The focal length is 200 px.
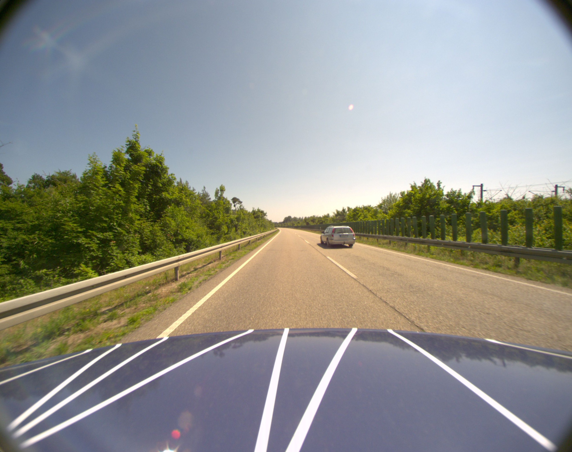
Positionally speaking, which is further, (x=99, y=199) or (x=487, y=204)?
(x=487, y=204)

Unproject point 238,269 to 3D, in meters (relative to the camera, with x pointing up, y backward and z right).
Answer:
(-1.65, -8.02, -1.94)

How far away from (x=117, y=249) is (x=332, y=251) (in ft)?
35.1

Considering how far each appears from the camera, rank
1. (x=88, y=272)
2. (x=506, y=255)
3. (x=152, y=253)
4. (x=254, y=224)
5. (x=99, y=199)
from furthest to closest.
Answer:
(x=254, y=224) → (x=152, y=253) → (x=99, y=199) → (x=88, y=272) → (x=506, y=255)

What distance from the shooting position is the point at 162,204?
12.6 m

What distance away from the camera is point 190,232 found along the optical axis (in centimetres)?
1573

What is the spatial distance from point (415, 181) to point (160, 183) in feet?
104

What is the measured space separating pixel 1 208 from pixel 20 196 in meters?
5.22

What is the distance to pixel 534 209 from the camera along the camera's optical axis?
648 inches

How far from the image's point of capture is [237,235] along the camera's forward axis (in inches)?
1148

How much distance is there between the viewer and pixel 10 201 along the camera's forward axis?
19403 mm

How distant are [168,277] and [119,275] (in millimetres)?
2735

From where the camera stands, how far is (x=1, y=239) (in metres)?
15.2

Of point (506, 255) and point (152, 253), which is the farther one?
point (152, 253)

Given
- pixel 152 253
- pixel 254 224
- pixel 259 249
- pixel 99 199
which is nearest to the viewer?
pixel 99 199

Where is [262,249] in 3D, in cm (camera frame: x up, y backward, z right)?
(-157, -1501, -185)

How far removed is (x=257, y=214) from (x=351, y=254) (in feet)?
131

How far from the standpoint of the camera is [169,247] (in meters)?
11.3

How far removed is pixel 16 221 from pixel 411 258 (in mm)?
30078

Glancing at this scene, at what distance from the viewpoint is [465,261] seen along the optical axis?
8.03m

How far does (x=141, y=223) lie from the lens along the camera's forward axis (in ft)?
34.3

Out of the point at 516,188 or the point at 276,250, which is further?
the point at 516,188

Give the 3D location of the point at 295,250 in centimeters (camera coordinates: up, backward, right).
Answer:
(-151, -1355, 57)
